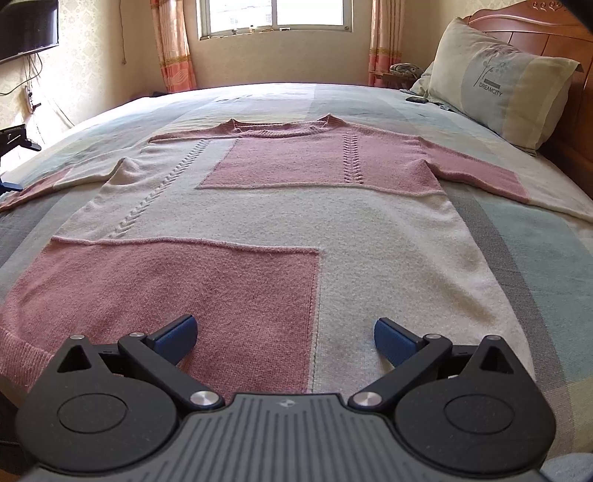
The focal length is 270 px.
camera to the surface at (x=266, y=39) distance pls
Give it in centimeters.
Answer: 185.4 cm
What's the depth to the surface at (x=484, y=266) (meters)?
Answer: 0.176 m
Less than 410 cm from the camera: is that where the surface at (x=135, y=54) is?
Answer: yep
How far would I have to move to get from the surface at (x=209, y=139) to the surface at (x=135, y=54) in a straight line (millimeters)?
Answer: 2513 mm
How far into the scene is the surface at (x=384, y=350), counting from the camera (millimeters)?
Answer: 115 mm
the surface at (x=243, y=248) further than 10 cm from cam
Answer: yep
